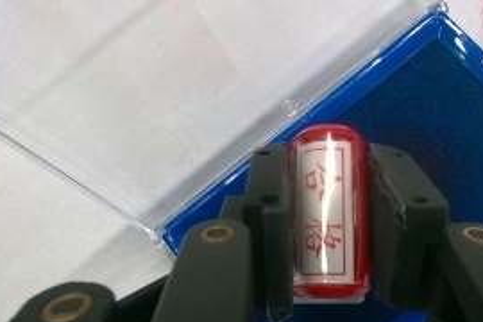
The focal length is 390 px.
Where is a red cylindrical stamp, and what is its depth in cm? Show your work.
Position in the image: (328, 147)
Edge pixels: (327, 125), (332, 297)
Size in the image = √((332 - 327)² + (297 - 125)²) = 172 px
Physical size ≈ 4.7 cm
Depth = focal length × physical size / size in the image = 390 × 4.7 / 172 = 10.7 cm
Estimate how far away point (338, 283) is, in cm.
10.1
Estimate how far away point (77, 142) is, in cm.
16.5
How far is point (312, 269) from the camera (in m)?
0.10
